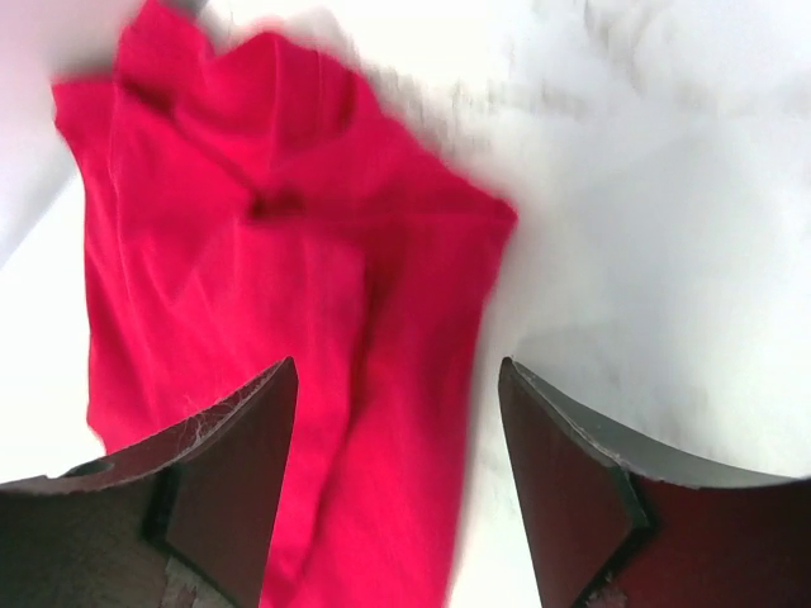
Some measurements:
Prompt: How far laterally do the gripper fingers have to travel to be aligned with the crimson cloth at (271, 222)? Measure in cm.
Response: left: 4.5 centimetres

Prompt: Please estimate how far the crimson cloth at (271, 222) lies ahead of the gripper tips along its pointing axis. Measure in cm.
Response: 5.8 centimetres

